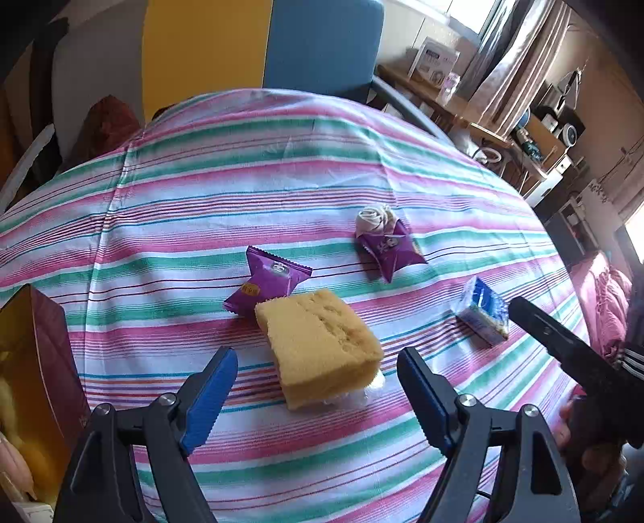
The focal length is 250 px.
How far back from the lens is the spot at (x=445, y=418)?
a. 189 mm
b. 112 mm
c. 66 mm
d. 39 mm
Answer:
c.
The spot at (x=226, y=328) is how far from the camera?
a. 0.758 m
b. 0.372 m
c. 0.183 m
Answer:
c.
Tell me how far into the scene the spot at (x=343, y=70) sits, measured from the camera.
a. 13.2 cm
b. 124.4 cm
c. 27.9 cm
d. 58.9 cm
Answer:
d.
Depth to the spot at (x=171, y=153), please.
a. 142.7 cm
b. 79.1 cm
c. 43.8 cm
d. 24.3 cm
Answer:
d.
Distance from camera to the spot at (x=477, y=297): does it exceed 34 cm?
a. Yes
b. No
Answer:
b.
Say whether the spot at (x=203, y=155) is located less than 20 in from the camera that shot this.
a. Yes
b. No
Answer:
a.
